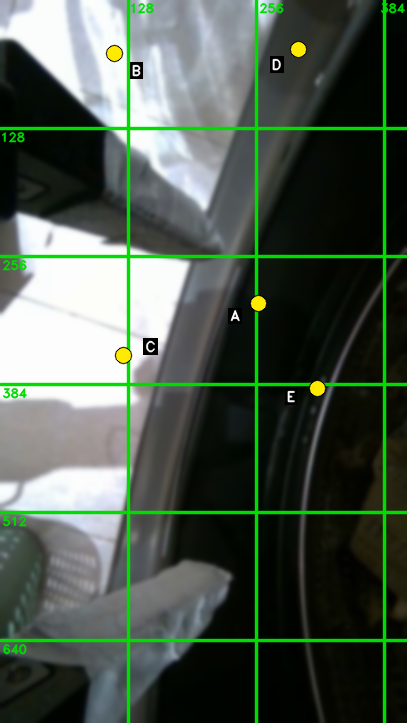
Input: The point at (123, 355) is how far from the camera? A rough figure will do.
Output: ~66cm
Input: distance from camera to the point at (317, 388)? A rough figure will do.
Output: ~32cm
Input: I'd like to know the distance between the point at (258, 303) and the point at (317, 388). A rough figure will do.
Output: ~8cm
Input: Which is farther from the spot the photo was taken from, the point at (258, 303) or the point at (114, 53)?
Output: the point at (114, 53)
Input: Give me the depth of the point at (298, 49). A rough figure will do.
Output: ~28cm
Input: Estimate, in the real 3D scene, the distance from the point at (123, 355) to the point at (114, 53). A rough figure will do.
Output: ~47cm
